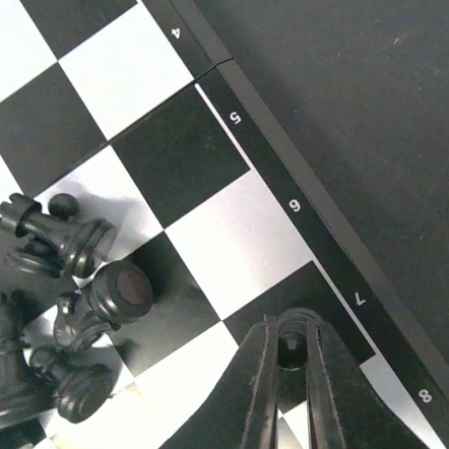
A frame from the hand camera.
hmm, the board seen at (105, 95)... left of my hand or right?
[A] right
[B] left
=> [B] left
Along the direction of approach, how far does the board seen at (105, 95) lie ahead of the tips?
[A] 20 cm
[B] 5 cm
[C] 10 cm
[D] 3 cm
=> [B] 5 cm
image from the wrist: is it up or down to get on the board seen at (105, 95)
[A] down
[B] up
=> [B] up
